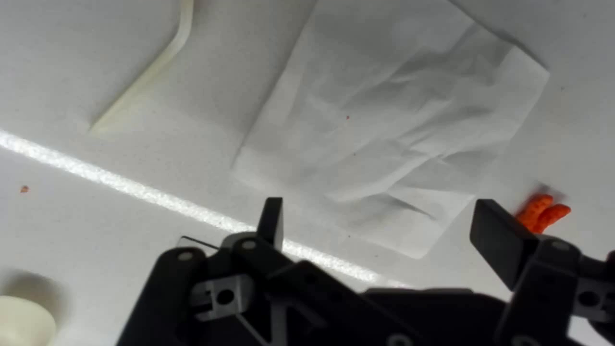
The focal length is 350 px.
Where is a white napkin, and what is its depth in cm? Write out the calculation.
Location: (406, 92)
Opposite edges: (289, 60), (487, 170)
Span in the image = sqrt((487 - 289)**2 + (170 - 60)**2) = 227 px
Actual span ~ 12.3 cm
Distance = focal length * actual span / span in the image = 350 * 12.3 / 227 = 19.0 cm
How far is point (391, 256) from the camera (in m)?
0.208
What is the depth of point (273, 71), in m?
0.166
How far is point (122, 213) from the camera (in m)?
0.181
